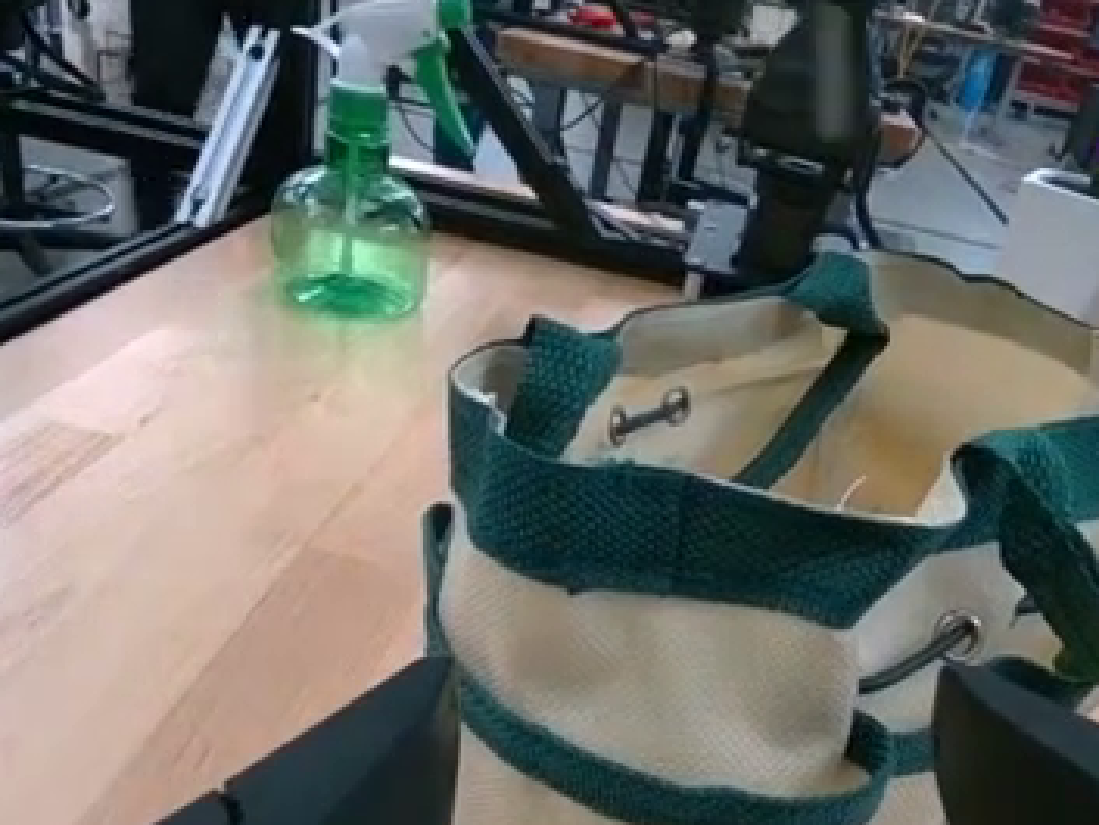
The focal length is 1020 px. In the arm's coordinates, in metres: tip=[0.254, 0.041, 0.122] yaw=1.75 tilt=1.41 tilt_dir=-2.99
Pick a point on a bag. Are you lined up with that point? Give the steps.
Bag: pixel (804, 667)
Spot straight below the gripper: below the picture
Offset right in the picture ≈ 0.023 m
Offset up in the picture ≈ 0.037 m
Picture right, in the arm's axes = (cos(yaw), sin(yaw)) = (cos(1.75), sin(1.75)) = (-0.178, 0.984)
Picture up, in the arm's axes = (-sin(yaw), cos(yaw)) = (-0.984, -0.178)
Move = offset right × picture right + offset up × picture up = 0.023 × (-0.178, 0.984) + 0.037 × (-0.984, -0.178) = (-0.041, 0.016) m
Target = tip + move = (0.254, 0.041) + (-0.041, 0.016) = (0.213, 0.057) m
Distance to move = √((-0.041)² + 0.016²) = 0.044 m
Lined up (within 0.02 m)? 0.044 ≥ 0.02, so no
